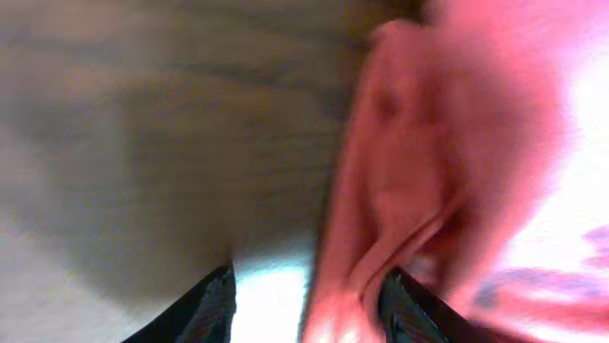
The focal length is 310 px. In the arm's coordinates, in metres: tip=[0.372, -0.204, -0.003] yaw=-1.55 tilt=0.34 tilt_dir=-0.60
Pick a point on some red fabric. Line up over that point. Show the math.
Red fabric: at (466, 136)
Going straight down, the gripper lands at: (299, 270)
Offset right in the picture ~ 0.058 m
Offset up in the picture ~ 0.044 m
Picture right, in the arm's axes = (cos(yaw), sin(yaw)) = (cos(-1.55), sin(-1.55)) = (0.021, -1.000)
Picture up, in the arm's axes = (-sin(yaw), cos(yaw)) = (1.000, 0.021)
Move = offset right * picture right + offset up * picture up = 0.058 * (0.021, -1.000) + 0.044 * (1.000, 0.021) = (0.045, -0.057) m
New position = tip + move = (0.372, -0.204) + (0.045, -0.057) = (0.417, -0.261) m
Length of the move = sqrt(0.045**2 + (-0.057)**2) = 0.073 m
Lined up before moving (within 0.02 m)? 0.073 >= 0.02, so no
